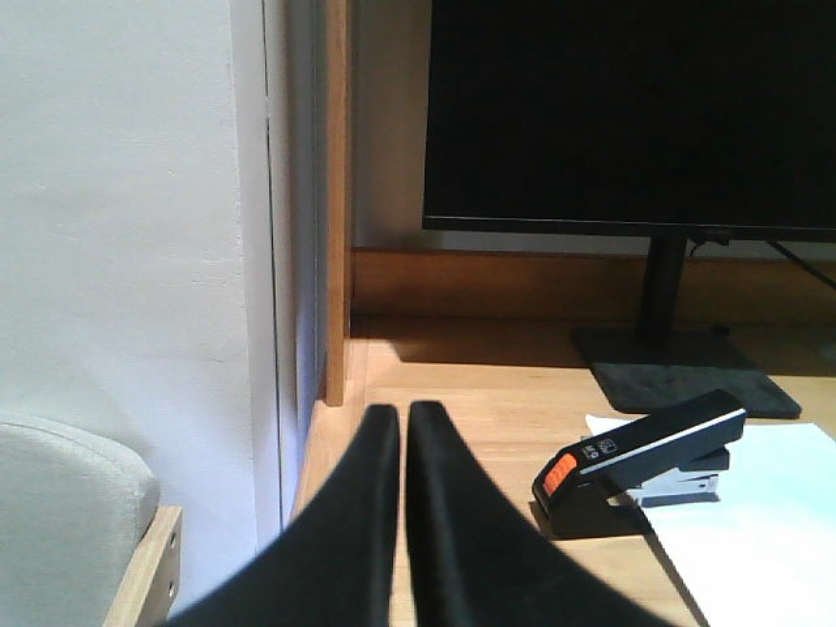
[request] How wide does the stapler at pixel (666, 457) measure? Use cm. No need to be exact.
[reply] 6 cm
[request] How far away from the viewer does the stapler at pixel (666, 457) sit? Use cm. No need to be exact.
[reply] 43 cm
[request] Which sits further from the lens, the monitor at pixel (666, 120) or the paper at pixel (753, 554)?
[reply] the monitor
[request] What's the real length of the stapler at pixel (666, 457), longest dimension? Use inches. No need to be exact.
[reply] 6 in
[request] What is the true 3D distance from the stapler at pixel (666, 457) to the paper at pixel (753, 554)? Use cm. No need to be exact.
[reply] 8 cm
